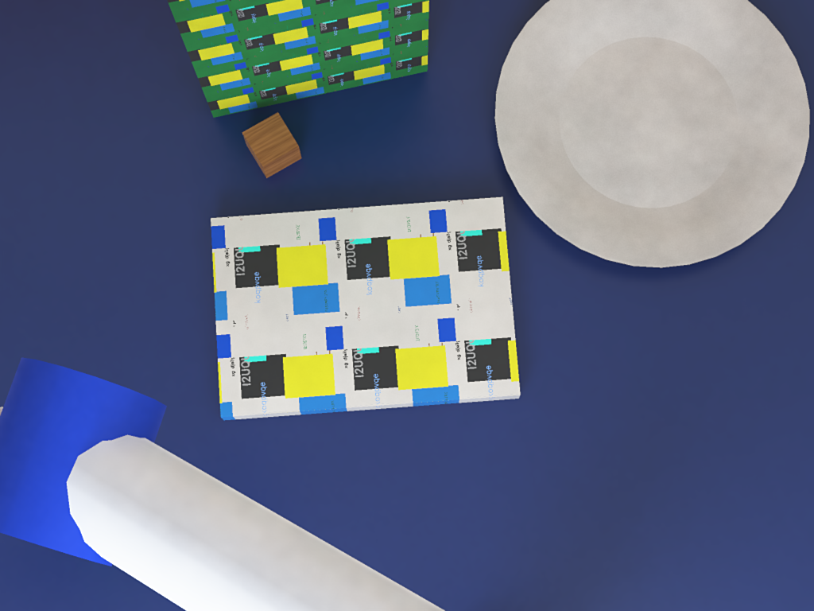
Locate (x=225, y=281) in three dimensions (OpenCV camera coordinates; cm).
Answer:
(-15.1, -2.0, 129.7)

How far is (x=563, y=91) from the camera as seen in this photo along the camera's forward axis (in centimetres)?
134.6

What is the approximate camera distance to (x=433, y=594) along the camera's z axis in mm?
1265

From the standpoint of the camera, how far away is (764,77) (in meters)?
1.338

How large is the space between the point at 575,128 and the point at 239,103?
0.288 m

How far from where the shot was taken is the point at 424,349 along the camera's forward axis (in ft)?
4.214

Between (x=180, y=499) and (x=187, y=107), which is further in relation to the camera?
(x=187, y=107)

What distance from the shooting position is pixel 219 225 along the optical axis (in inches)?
51.43

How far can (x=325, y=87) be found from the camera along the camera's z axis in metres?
1.337

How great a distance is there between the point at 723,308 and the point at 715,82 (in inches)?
7.78

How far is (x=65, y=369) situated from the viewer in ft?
2.866

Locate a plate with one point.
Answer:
(653, 125)

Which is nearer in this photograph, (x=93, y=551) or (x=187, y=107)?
(x=93, y=551)

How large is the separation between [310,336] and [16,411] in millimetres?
434

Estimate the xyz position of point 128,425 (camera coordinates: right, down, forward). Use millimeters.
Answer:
(-157, 68, 883)

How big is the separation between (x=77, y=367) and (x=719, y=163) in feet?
1.864

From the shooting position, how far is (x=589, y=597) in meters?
1.264

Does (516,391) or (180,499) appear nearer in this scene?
(180,499)
